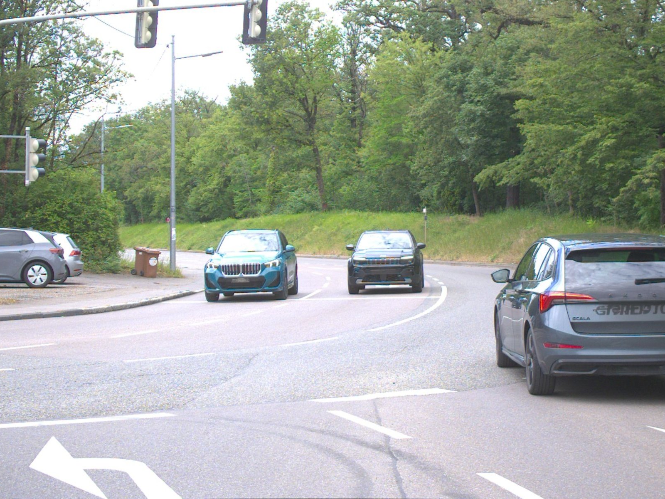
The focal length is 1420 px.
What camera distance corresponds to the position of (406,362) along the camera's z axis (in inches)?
639

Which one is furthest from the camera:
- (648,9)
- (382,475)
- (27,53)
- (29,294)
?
(27,53)

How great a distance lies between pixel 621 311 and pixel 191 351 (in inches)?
287

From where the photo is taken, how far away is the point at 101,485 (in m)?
8.13

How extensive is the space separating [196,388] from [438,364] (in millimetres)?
3589

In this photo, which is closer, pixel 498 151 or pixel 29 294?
pixel 29 294

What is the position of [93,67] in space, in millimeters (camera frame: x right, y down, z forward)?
(-8258, -6227, 49041)

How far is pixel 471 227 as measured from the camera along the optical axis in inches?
2733

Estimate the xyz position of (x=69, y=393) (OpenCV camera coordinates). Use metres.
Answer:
(-2.42, 1.32, 13.11)

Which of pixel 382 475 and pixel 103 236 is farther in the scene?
pixel 103 236

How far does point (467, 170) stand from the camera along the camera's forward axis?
77987mm

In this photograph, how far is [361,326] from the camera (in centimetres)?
2265

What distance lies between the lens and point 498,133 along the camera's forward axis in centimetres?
6779

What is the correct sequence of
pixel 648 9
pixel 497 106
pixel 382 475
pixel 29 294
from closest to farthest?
pixel 382 475 < pixel 29 294 < pixel 648 9 < pixel 497 106

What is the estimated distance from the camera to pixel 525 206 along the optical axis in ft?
235

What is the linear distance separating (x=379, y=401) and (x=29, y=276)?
2481 cm

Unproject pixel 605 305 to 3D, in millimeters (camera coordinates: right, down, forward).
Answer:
(2264, 460, 11860)

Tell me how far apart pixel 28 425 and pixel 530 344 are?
507 centimetres

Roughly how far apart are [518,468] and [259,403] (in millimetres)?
3751

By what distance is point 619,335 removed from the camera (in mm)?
11835

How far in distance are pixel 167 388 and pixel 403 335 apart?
7673mm

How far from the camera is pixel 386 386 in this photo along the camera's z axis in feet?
44.7

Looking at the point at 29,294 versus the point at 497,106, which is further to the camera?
the point at 497,106
